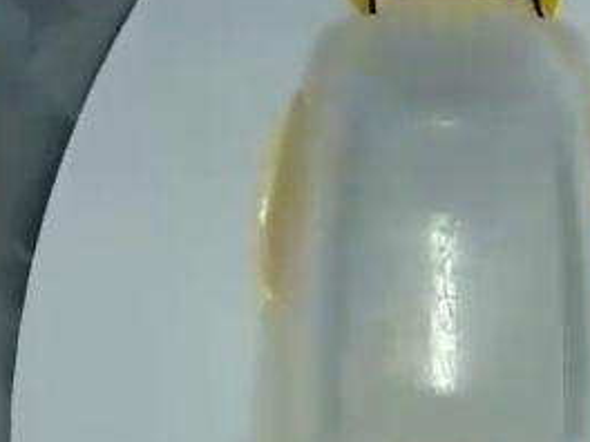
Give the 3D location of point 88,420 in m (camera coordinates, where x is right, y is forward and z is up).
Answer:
(-0.120, 0.224, -0.099)

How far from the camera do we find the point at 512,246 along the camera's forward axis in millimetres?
191

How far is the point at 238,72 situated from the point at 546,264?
8.33 inches

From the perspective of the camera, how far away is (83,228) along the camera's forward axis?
0.904ft

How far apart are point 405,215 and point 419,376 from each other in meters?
0.073

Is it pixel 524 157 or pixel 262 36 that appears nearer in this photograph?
pixel 524 157

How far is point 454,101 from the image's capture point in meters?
0.220

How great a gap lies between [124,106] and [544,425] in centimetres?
31.5

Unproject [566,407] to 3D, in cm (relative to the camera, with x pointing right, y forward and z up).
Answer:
(10.8, 15.7, -7.6)

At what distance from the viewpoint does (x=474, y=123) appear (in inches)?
8.59

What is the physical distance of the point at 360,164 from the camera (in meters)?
0.229

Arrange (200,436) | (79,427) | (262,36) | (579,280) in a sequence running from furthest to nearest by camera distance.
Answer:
(262,36) → (79,427) → (200,436) → (579,280)

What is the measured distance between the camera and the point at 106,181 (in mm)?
285

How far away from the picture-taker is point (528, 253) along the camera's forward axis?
188mm

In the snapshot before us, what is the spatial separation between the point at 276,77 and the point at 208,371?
168mm

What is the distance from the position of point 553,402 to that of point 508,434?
2.3cm

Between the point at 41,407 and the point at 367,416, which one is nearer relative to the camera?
the point at 367,416

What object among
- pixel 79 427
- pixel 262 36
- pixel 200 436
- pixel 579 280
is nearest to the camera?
pixel 579 280

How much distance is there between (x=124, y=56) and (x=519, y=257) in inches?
12.41

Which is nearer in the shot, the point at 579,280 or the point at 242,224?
the point at 579,280

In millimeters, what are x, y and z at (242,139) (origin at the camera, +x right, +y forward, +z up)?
(-31, 261, 45)

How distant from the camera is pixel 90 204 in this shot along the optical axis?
282mm

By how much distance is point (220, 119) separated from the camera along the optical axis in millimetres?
273
